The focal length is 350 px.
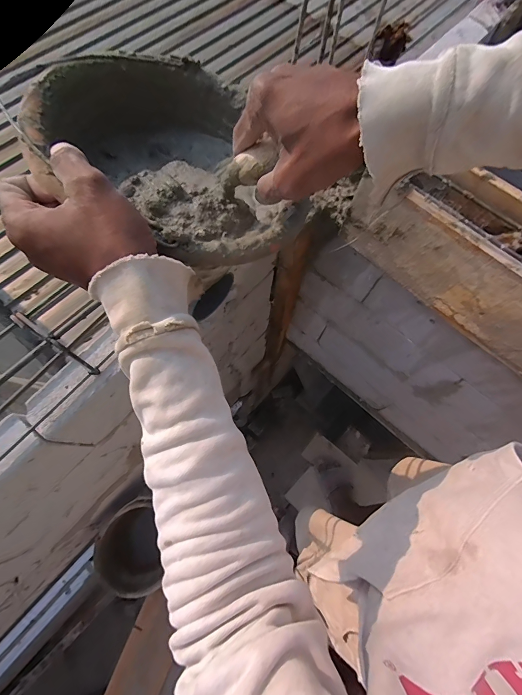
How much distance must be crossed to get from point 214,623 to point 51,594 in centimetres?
150.0

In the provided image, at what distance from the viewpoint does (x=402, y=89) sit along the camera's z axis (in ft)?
0.72

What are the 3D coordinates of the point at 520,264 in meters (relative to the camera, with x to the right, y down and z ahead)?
(0.370, -0.119, 0.494)

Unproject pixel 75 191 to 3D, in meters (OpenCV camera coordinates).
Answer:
(-0.127, -0.107, 0.238)

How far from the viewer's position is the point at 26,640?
1.26m

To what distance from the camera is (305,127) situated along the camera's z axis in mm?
249

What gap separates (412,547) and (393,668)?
0.17 m

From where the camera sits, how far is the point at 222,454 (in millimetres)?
255

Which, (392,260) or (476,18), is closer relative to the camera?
(392,260)

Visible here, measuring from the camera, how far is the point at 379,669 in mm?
249

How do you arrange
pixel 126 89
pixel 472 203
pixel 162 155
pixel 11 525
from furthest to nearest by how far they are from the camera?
pixel 11 525, pixel 472 203, pixel 162 155, pixel 126 89

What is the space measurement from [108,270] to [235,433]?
159 millimetres

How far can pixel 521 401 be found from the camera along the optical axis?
734 mm

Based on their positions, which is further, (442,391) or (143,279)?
(442,391)

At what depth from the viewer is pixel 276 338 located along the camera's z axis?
1.48 m

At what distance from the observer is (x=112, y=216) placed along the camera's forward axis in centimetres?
24.2

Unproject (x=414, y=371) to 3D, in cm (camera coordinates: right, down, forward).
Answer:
(40.8, 6.3, 92.0)

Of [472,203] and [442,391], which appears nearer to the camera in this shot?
[472,203]

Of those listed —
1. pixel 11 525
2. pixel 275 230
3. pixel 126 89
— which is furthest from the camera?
pixel 11 525

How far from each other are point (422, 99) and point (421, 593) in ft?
1.37

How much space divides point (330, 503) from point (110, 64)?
134.5cm

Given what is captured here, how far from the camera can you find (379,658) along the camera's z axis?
0.859 feet

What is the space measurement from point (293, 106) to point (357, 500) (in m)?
1.35
